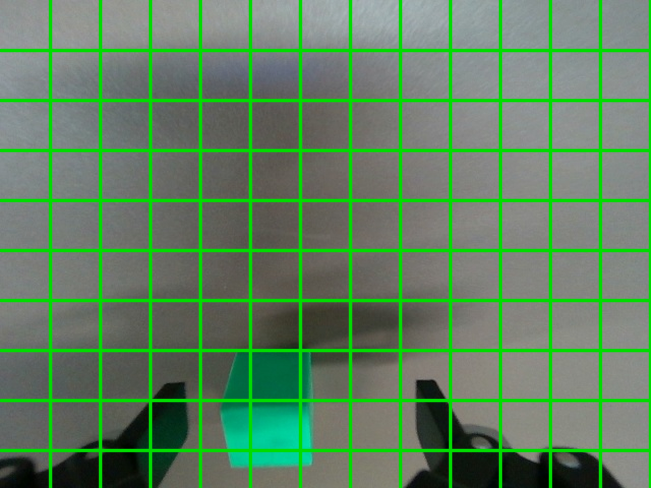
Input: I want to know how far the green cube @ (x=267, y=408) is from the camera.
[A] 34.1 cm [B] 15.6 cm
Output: B
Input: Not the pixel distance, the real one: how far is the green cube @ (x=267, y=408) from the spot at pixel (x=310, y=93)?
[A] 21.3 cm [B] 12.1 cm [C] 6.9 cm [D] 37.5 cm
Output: B
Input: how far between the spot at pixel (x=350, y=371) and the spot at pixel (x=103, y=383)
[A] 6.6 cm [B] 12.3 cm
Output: B
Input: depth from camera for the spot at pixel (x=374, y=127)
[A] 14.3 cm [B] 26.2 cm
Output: A
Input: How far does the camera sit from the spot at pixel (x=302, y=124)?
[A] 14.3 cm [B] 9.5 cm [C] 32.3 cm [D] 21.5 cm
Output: A
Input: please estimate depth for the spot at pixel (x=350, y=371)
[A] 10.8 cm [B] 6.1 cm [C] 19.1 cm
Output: C
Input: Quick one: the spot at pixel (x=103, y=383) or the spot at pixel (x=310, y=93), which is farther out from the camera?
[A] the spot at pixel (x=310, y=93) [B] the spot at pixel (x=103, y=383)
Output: B
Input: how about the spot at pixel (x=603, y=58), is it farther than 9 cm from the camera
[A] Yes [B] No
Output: A
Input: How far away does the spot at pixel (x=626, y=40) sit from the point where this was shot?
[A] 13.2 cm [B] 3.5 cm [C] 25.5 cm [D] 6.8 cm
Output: A
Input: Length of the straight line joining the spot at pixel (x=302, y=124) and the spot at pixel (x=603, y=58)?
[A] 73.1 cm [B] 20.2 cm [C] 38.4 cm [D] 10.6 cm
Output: D
